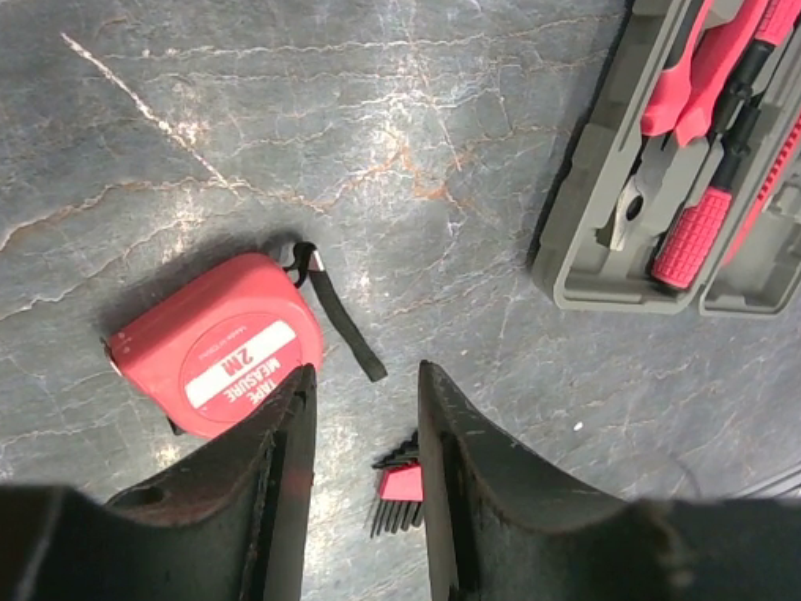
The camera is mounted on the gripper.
The TCP must translate sideways to align with the tape measure, by 4.7 cm left.
Along the tool axis, the tape measure sits beyond the tool tip by 3.5 cm.
